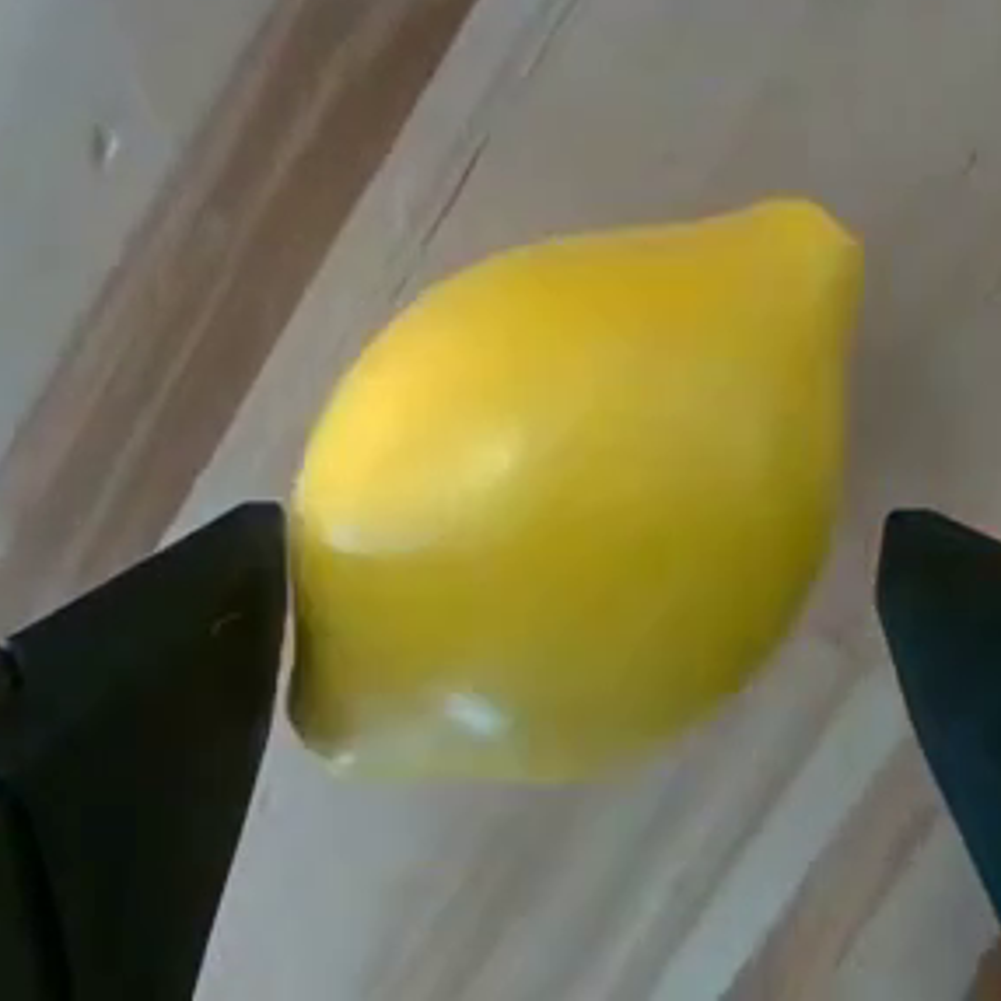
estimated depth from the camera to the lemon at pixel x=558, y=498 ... 8.3cm
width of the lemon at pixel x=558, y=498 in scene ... 4.4cm
